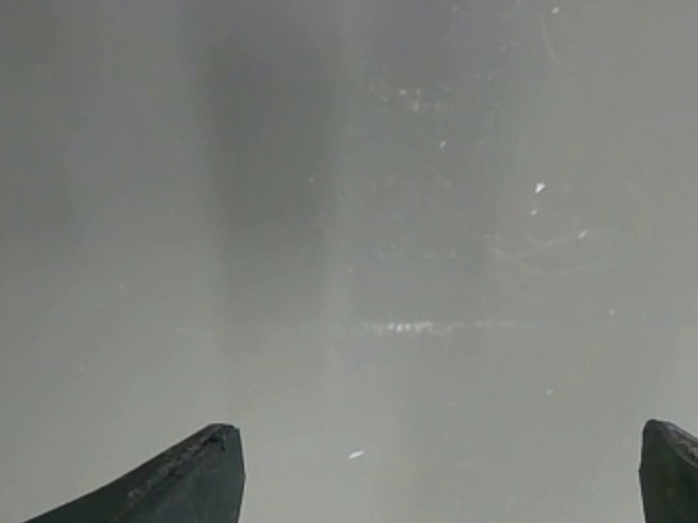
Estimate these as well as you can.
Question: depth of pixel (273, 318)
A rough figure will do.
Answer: 8 inches

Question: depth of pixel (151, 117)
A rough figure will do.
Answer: 7 inches

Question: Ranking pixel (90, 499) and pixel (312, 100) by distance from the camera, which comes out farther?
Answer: pixel (312, 100)

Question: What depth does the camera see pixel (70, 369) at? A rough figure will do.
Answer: 8 inches

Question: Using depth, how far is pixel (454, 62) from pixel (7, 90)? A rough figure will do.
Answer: 4 inches

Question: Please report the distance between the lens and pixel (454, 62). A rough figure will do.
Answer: 8 inches

